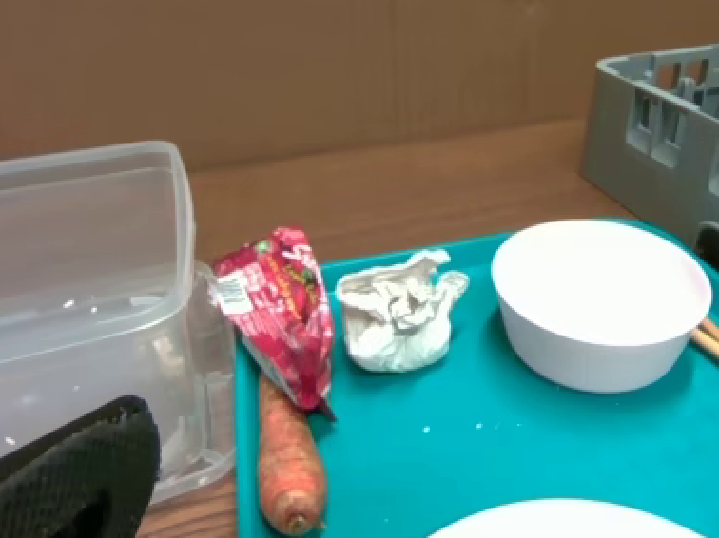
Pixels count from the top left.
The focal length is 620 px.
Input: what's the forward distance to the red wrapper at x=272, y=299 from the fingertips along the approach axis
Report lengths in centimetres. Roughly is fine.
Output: Around 23 centimetres to go.
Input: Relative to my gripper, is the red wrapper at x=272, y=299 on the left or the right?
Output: I'd say left.
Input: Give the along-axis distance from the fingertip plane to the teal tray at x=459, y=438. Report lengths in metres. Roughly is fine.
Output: Approx. 0.15 metres.
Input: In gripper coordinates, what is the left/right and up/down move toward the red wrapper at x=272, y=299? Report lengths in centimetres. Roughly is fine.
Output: Move 10 centimetres to the left and 13 centimetres down.
